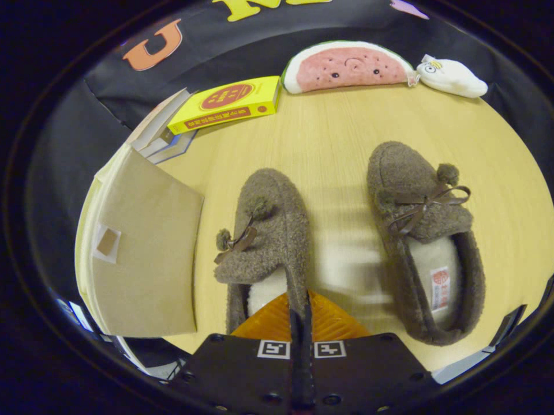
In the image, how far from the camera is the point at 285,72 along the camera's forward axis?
11.98 inches

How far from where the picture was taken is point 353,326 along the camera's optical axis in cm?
7.7

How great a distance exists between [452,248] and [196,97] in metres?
0.641

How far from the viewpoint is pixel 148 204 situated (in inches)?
7.41

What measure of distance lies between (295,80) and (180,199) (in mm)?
346

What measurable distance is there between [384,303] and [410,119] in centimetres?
32.6

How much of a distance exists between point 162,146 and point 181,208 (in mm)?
273

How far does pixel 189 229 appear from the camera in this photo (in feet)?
0.829

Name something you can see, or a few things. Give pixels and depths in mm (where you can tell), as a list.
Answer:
- small white plush toy (451, 78)
- yellow box (229, 104): 331 mm
- watermelon cushion (347, 68)
- storage box (145, 253)
- wooden table (335, 132): 260 mm

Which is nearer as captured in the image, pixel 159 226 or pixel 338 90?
pixel 159 226

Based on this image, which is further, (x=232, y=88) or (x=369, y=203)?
(x=232, y=88)

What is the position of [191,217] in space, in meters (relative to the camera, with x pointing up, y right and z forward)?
(-0.017, -0.130, 0.261)

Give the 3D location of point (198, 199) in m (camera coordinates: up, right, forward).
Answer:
(0.016, -0.126, 0.280)

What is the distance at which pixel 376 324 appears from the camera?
130 millimetres

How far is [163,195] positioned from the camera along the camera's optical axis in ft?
0.698

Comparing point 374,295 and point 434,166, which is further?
point 434,166

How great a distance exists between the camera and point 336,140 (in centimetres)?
25.0

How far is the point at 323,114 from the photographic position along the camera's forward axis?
0.291 meters
